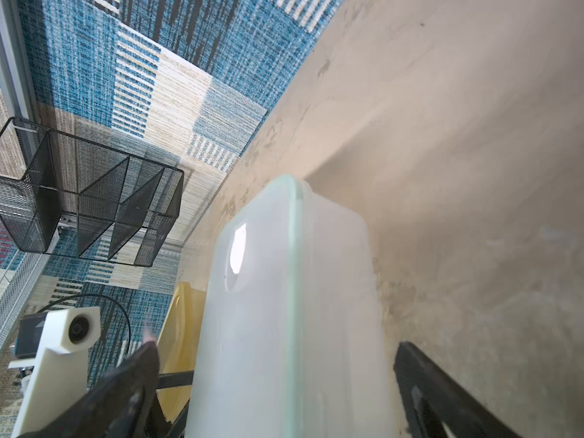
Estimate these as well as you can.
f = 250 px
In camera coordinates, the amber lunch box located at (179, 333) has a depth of 292 mm.
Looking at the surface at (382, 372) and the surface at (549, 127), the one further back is the surface at (382, 372).
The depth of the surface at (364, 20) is 257 mm.
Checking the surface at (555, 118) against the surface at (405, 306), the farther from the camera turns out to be the surface at (405, 306).
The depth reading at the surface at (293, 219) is 135 mm.
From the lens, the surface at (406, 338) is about 143 mm away.
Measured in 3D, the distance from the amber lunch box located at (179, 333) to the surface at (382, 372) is 243 mm.
